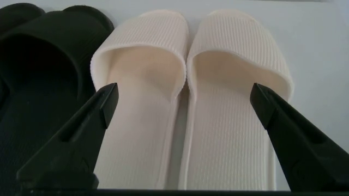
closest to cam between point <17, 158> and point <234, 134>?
point <234, 134>
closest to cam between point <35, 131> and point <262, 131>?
point <262, 131>
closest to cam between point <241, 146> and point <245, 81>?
point <241, 146>
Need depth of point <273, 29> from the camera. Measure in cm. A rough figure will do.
26cm
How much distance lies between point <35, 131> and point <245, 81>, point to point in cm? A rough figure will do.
30cm
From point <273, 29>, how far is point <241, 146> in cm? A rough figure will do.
18cm
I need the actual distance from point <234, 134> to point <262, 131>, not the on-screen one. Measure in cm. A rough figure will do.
3cm
